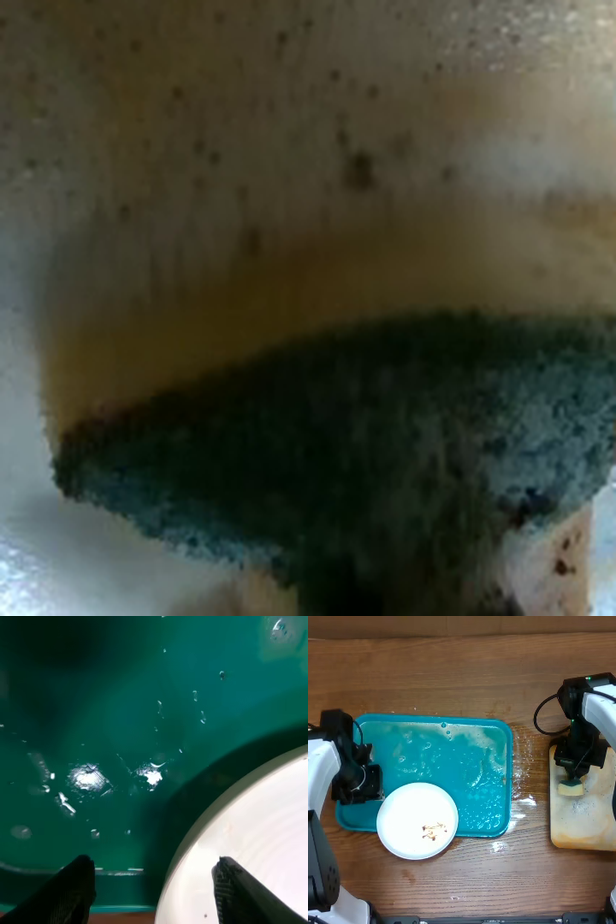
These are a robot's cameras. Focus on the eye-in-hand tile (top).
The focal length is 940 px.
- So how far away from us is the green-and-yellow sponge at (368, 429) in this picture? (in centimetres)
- approx. 9 cm
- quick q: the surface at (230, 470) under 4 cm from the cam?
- no
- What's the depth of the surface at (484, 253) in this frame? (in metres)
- approx. 0.08 m
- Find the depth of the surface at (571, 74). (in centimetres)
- approx. 7 cm
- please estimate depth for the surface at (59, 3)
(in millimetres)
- approx. 66 mm
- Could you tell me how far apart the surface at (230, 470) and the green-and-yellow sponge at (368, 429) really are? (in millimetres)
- approx. 13 mm
